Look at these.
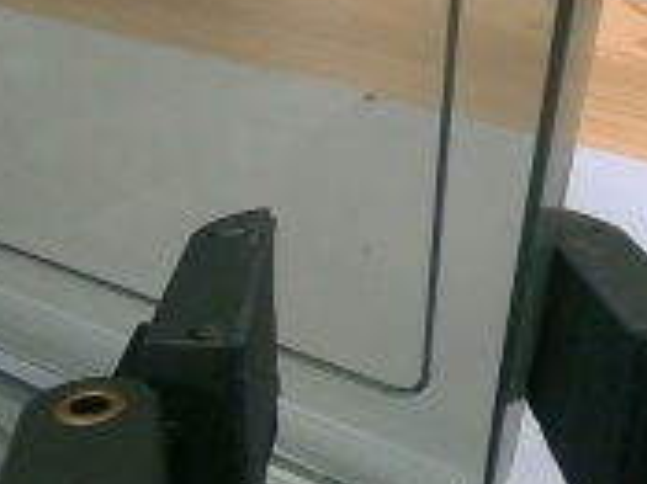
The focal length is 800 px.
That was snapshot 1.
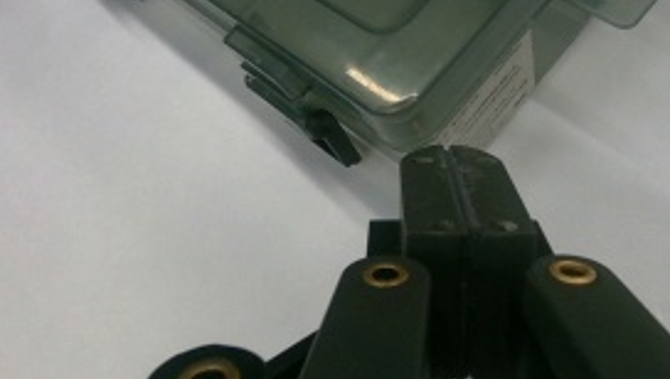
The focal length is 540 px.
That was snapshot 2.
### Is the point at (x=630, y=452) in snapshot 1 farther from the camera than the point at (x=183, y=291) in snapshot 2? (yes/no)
no

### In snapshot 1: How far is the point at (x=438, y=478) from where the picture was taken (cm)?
10.9

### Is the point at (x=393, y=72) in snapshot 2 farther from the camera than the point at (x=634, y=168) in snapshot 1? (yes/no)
no

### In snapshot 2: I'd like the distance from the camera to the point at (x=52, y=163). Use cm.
19.2

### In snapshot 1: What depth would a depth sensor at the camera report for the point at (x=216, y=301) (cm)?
8.3

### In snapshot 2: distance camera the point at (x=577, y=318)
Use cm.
6.2

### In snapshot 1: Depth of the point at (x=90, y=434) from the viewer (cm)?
6.8

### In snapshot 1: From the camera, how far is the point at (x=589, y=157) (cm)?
20.0

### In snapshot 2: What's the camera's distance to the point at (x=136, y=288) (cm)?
16.0

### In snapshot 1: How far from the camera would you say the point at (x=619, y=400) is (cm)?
7.9

